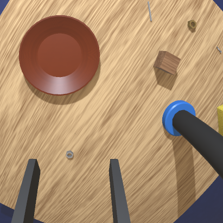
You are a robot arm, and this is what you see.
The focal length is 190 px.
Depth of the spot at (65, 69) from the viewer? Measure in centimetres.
38.7 centimetres
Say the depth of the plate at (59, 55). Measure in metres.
0.376 metres
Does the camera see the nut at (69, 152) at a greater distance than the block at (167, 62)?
yes
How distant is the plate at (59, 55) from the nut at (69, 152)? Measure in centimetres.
22.5 centimetres
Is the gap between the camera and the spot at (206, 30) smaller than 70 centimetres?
yes
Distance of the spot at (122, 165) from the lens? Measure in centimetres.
49.4 centimetres
